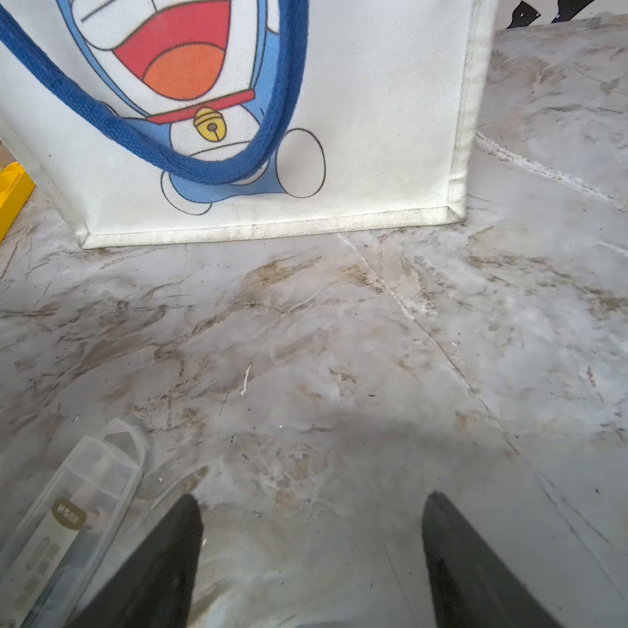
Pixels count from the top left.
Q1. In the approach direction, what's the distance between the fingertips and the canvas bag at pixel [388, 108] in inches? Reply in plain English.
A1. The axial distance from the jaws to the canvas bag is 6.3 inches.

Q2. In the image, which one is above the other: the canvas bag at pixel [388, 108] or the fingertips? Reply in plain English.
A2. In the image, the canvas bag at pixel [388, 108] is above the fingertips.

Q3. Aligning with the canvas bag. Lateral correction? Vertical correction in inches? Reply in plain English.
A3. In the wrist camera view, aligning the jaws with the canvas bag takes a move of 1.6 inches right and 3.7 inches up.

